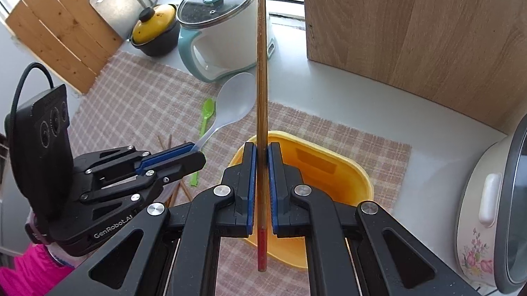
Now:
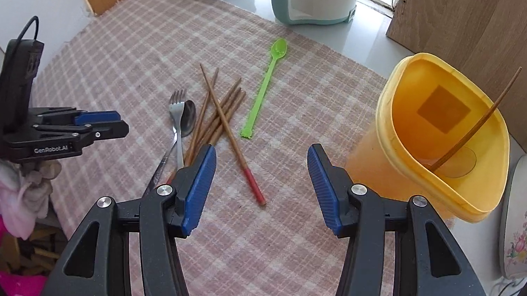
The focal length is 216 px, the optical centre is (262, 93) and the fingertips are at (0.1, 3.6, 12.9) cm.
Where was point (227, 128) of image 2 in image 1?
[181, 182]
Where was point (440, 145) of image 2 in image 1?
[334, 180]
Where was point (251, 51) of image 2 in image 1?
[190, 114]
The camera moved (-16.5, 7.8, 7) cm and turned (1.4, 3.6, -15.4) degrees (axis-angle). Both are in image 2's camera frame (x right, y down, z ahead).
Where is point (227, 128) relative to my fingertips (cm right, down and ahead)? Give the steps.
Same point in image 1: (181, 182)
Lens distortion: too large to triangulate
Depth by eye ~ 26.7 cm
Right of the camera = (x - centre x) * depth / focal length = (227 - 262) * 26.7 / 216 = -4.3 cm
Down from the camera = (y - centre y) * depth / focal length = (128 - 93) * 26.7 / 216 = 4.3 cm
Offset = (right, down, depth) - fingertips = (-4.3, 4.3, 26.7) - (0.1, 3.6, 12.9) = (-4.4, 0.7, 13.8) cm
Would closing now pinch that exact spot? no
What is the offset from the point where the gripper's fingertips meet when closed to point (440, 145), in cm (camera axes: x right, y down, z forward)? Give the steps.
Same point in image 1: (334, 180)
Lens distortion: too large to triangulate
Depth by eye ~ 18.0 cm
Right of the camera ~ 20.8 cm
Down from the camera ~ 6.0 cm
Offset = (right, down, depth) - fingertips = (20.8, 6.0, 18.0) - (0.1, 3.6, 12.9) = (20.7, 2.4, 5.1) cm
Would closing now pinch that exact spot? no
